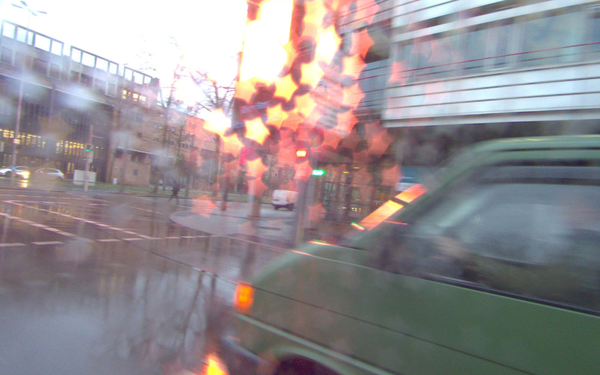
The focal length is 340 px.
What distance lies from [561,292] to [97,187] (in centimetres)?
4025

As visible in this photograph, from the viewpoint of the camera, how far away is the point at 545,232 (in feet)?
4.32

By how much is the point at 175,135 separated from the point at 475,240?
52.4 meters

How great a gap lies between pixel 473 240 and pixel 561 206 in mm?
460

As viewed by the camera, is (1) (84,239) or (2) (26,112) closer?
(1) (84,239)

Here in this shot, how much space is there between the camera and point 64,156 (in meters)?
49.8

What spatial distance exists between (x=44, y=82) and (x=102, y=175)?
15.5m

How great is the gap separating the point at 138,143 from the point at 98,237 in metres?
59.3

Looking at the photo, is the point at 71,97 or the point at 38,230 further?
the point at 71,97

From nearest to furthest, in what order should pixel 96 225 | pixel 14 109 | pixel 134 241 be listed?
pixel 134 241 < pixel 96 225 < pixel 14 109

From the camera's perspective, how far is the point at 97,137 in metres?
24.5

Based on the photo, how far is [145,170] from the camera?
6334 centimetres

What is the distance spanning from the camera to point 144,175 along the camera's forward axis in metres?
63.2

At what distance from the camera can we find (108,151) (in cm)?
5811

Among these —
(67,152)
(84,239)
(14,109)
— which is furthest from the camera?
(67,152)

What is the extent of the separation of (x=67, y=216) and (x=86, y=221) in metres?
1.36

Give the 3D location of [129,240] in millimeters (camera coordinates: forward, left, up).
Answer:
(8690, 4476, -1347)

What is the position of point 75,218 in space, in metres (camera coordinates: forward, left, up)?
(11.75, 7.98, -1.05)

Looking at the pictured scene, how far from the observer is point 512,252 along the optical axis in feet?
4.23

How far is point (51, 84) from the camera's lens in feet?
165

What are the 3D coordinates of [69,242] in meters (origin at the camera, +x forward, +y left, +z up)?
(7.42, 5.20, -1.19)

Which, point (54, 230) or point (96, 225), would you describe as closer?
point (54, 230)

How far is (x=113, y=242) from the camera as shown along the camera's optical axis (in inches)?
319
